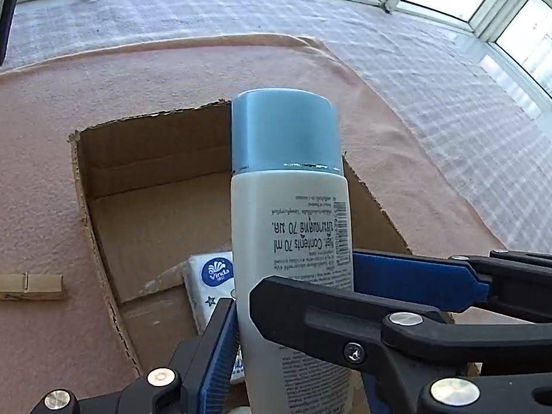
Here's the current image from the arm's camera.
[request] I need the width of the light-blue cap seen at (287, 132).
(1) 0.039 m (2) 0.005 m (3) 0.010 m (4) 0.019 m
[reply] (1) 0.039 m
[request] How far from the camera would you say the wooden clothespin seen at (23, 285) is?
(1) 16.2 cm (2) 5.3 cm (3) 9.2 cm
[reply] (1) 16.2 cm
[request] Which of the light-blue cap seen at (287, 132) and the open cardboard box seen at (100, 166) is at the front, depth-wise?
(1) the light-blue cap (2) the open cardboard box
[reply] (1) the light-blue cap
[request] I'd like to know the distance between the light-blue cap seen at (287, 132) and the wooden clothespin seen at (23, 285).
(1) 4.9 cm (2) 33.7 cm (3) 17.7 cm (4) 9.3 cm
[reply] (3) 17.7 cm
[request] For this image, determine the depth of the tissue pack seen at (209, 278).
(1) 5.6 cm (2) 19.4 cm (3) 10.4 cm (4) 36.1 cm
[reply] (2) 19.4 cm
